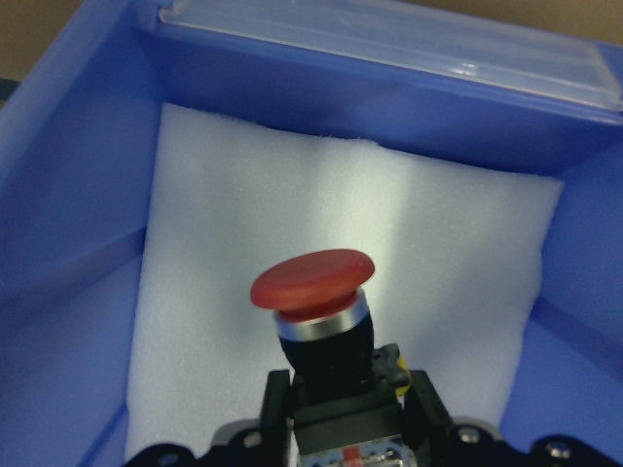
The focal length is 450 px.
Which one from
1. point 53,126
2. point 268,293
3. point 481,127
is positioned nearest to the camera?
point 53,126

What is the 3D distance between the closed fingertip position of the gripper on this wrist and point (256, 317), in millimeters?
66

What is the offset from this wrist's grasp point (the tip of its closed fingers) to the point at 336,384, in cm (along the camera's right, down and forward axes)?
(-0.5, -1.2, -1.9)

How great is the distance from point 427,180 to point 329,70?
71mm

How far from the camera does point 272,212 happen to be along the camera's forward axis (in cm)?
20.0

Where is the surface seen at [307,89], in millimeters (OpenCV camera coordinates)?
(-4, -52, 167)

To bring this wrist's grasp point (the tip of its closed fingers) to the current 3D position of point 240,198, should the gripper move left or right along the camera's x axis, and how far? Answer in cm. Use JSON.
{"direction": "left", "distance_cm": 4.5}

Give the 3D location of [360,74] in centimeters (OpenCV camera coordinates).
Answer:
(1.5, -5.4, 15.5)

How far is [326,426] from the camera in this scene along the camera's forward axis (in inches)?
5.51

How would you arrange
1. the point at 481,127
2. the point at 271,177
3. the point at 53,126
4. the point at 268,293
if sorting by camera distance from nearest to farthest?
the point at 53,126 < the point at 268,293 < the point at 481,127 < the point at 271,177

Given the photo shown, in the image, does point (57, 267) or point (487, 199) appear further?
point (487, 199)

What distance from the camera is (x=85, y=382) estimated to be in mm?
166

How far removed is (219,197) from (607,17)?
0.649 feet

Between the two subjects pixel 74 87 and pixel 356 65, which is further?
pixel 356 65

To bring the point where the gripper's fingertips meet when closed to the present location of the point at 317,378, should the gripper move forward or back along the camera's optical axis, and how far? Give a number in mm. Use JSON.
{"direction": "back", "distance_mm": 19}

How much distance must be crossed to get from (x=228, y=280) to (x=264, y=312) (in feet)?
0.073

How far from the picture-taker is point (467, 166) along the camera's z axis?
200 mm

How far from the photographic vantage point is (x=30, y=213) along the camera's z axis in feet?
0.374

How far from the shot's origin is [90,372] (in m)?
0.168

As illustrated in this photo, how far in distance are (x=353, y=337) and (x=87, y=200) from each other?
0.094 metres

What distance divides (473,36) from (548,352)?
0.445 ft

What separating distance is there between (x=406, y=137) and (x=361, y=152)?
0.020m

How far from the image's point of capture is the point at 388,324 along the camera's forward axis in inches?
8.29

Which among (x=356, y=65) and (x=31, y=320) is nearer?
(x=31, y=320)

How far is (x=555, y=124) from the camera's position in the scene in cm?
16.6

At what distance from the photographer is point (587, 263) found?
0.182 meters

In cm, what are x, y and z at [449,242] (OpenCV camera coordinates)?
(6.0, 0.6, 20.4)
